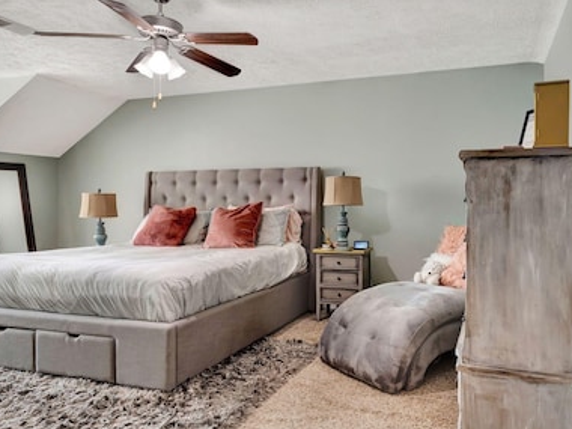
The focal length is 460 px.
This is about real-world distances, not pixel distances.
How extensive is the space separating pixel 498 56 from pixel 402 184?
1413 millimetres

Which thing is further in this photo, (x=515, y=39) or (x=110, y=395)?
(x=515, y=39)

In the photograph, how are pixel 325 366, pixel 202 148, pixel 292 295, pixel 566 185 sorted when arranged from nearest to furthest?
pixel 566 185
pixel 325 366
pixel 292 295
pixel 202 148

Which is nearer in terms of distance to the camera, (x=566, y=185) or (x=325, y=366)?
(x=566, y=185)

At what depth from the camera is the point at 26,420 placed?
8.10 ft

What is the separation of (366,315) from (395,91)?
2440 millimetres

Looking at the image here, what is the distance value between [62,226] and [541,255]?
5.87 metres

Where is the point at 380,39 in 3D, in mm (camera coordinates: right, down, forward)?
(739, -1353, 3464)

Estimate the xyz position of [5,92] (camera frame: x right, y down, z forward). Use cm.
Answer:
(-266, -118, 487)

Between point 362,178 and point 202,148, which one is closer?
point 362,178

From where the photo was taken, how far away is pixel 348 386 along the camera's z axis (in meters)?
2.69

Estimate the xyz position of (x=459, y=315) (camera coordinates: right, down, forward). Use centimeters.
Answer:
(111, 64, 279)

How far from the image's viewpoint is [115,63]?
4.35 meters

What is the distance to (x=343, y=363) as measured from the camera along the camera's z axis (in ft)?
9.26

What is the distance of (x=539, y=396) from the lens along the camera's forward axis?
1468mm

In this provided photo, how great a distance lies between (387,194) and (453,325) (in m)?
1.86

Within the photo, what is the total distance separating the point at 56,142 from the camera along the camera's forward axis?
229 inches

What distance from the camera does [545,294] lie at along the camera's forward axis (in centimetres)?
147

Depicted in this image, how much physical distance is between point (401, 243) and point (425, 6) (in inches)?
86.8

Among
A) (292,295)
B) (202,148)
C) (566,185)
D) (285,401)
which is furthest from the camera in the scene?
(202,148)

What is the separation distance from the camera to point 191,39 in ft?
9.41

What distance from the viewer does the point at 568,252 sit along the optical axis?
1436 millimetres

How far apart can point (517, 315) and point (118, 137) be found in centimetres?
523
